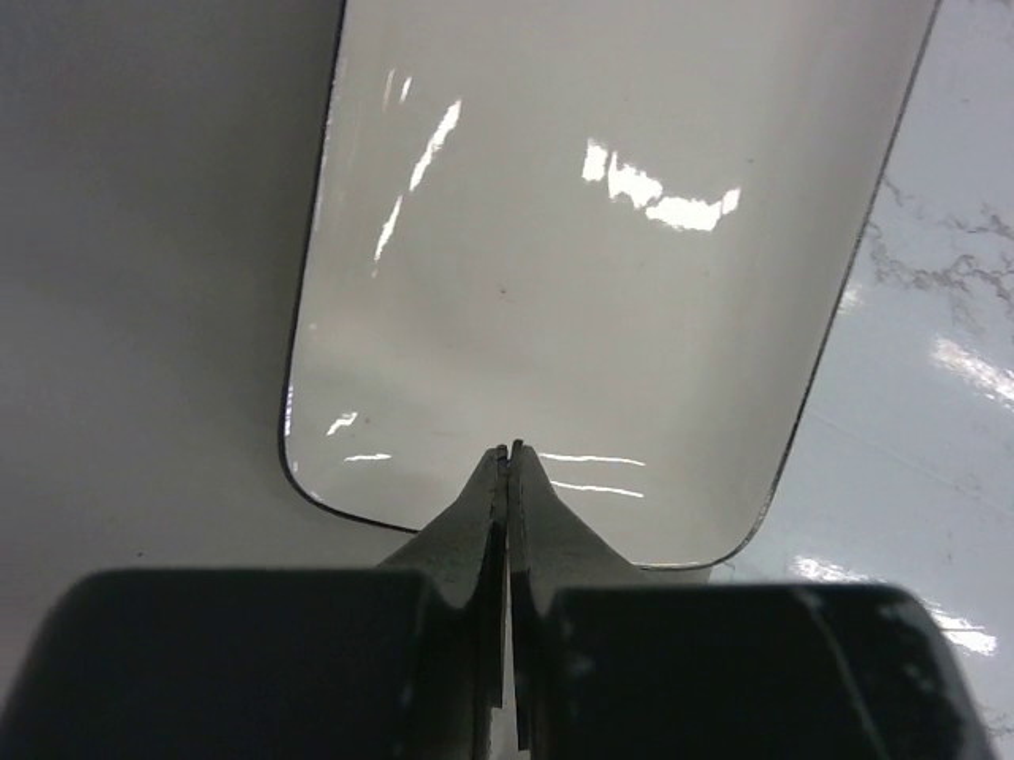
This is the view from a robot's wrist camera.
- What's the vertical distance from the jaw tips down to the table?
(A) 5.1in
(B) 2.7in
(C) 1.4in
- B
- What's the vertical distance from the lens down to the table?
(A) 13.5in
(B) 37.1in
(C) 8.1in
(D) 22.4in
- C
